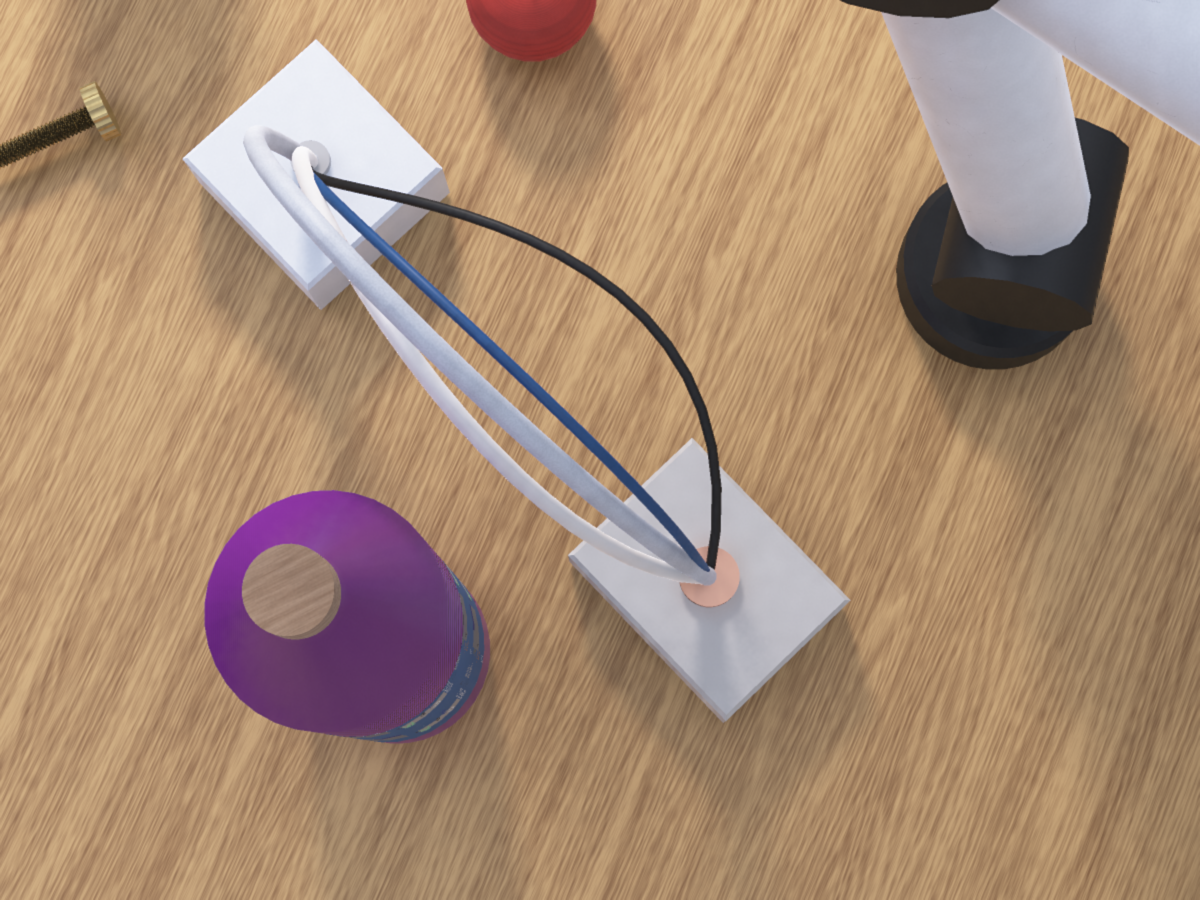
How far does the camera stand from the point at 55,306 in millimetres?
979

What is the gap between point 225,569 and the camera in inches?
27.85

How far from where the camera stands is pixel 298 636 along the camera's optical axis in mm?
645

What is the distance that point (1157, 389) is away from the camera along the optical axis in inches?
37.95

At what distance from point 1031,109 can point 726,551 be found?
290 mm

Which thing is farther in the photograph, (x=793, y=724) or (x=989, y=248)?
(x=793, y=724)

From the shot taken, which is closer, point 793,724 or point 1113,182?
point 1113,182

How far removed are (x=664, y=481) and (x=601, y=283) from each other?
12.7cm

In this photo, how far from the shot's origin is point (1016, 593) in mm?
949

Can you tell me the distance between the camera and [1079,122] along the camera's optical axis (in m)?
0.85

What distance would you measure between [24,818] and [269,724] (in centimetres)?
12.3

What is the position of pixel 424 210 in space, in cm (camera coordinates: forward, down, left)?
(97.5, -11.8, 8.6)

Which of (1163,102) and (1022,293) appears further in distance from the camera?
(1022,293)

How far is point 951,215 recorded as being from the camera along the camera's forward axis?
0.87 metres

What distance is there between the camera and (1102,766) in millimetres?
935

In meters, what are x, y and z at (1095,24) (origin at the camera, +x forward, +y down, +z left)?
(0.569, -0.122, -0.142)

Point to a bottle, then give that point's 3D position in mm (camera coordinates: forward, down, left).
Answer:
(344,622), at (667, 58, 86)

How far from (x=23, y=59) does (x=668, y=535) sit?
16.05 inches
